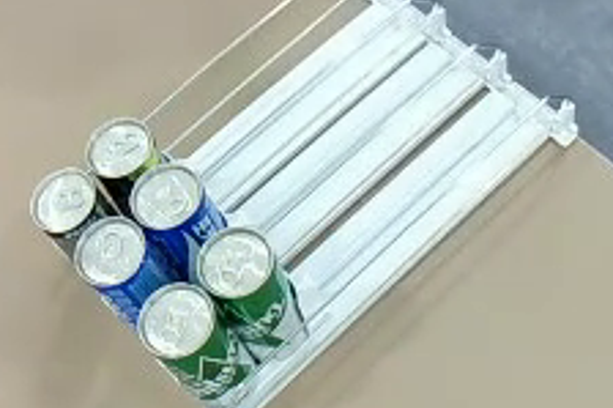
- If you measured from the camera, would the silver-topped can seen at [187, 335] or the rack seen at [381, 143] be closer?
- The silver-topped can
- Planning a pinch grasp on the silver-topped can seen at [187, 335]: how wide is it, in inches?
- ~1.8 in
- Calculate the distance from the rack seen at [381, 143] to the silver-topped can seen at [187, 335]. [inches]
- ~10.9 in
